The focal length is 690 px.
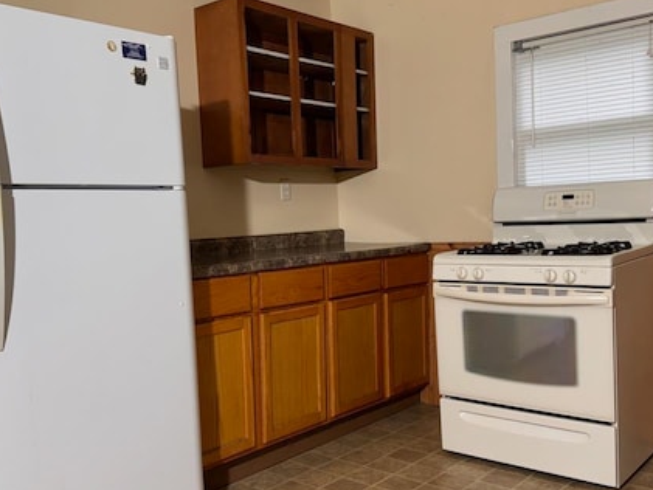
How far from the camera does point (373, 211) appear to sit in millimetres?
4005

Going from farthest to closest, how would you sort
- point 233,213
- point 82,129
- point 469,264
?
1. point 233,213
2. point 469,264
3. point 82,129

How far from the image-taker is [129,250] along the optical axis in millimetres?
2122

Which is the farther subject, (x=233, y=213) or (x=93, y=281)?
(x=233, y=213)

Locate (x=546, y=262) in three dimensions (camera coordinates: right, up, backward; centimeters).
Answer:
(84, -7, -265)

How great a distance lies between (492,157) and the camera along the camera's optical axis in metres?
3.53

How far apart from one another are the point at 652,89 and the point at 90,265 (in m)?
2.49

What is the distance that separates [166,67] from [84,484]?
1.31m

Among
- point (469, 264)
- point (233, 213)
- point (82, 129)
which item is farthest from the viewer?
point (233, 213)

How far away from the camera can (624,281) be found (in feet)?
8.61

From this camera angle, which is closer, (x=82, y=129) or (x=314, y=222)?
(x=82, y=129)

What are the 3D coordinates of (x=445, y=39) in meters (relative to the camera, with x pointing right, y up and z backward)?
(0.63, 1.08, -3.67)

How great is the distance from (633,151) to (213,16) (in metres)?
2.01

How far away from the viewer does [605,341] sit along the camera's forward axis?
2552 mm

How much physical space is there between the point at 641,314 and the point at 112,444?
207 cm

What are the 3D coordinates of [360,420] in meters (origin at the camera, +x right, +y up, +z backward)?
(0.17, -0.90, -3.50)

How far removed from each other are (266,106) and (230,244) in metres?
0.72

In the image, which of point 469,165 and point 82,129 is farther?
point 469,165

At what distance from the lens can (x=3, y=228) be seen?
1.81m

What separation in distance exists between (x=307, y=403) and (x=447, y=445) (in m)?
0.64

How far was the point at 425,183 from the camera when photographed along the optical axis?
149 inches

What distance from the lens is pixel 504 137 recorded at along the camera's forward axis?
11.4 feet

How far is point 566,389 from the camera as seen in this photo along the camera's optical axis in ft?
8.69
